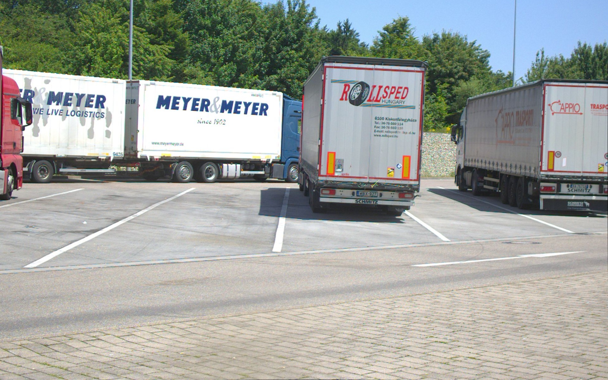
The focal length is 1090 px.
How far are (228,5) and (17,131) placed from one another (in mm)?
30053

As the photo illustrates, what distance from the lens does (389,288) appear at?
13.1 meters

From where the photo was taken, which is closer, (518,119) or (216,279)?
(216,279)

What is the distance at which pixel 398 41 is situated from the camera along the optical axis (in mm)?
69494

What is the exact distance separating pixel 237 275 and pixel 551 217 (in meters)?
18.3

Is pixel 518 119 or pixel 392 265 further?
pixel 518 119

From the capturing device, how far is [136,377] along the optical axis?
703 cm

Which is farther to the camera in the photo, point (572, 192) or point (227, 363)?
point (572, 192)

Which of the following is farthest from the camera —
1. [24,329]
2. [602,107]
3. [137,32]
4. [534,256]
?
[137,32]

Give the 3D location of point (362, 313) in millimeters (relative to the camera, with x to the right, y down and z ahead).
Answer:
(557, 1172, 10076)

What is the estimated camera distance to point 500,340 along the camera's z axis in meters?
8.90

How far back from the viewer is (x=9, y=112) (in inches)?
1131

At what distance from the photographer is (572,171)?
31903 millimetres

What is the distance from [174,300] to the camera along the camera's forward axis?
11802 millimetres

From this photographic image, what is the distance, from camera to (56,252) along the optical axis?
17568 mm

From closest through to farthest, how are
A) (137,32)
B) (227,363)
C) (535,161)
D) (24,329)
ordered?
(227,363), (24,329), (535,161), (137,32)

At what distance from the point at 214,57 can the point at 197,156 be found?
41.7 feet

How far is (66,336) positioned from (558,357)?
13.2 ft

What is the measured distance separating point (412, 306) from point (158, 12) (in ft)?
155

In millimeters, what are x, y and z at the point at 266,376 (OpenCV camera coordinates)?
(-236, 1242, 7147)

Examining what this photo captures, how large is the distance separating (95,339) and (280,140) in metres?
39.8

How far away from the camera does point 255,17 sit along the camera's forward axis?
6058cm

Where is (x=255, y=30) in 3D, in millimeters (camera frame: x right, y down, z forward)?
(-2515, -8317, 58549)
